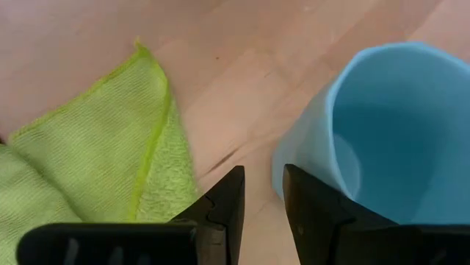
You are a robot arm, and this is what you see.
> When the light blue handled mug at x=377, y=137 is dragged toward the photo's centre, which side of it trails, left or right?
right
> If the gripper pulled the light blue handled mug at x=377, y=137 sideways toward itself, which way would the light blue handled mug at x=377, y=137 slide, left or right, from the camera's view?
left
